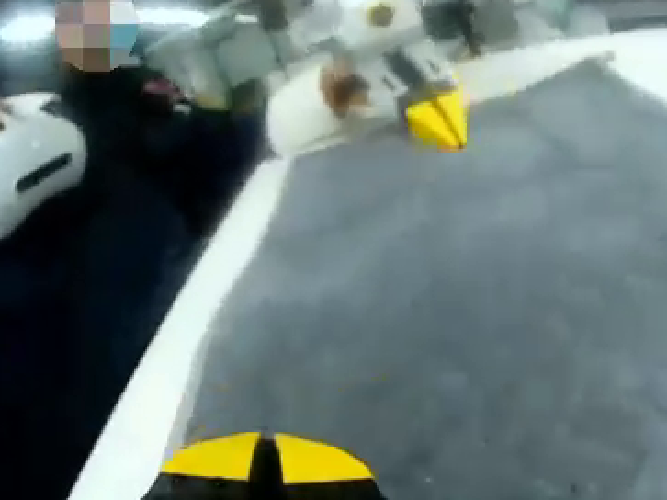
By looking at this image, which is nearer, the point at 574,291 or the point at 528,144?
the point at 574,291

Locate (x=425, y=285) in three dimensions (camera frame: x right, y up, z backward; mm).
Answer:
(44, -16, -180)

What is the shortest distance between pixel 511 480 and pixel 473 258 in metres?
0.110

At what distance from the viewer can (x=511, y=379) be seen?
0.124 meters

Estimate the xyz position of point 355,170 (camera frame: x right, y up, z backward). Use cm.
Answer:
(2.1, 6.9, -33.7)

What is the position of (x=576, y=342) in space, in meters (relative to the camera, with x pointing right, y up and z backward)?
(0.092, -0.033, -0.122)

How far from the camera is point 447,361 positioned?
0.141 meters

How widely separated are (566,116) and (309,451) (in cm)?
32.2

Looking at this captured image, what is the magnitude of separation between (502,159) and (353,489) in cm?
24.4

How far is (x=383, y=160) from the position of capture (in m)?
0.331

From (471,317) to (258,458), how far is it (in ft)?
0.335

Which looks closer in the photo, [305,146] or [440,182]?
[440,182]

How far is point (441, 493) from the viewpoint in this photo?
99 mm

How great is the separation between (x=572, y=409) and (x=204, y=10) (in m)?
4.872

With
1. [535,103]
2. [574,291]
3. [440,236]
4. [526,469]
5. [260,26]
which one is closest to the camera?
[526,469]

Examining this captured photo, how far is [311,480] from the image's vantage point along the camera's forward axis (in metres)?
0.080

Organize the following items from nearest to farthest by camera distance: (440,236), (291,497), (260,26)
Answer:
(291,497)
(440,236)
(260,26)

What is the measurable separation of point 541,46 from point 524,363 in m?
0.663

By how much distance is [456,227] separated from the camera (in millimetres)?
209

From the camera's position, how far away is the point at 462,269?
18.0 centimetres

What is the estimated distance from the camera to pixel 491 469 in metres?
0.100

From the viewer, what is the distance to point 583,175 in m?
0.200

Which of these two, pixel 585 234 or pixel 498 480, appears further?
pixel 585 234
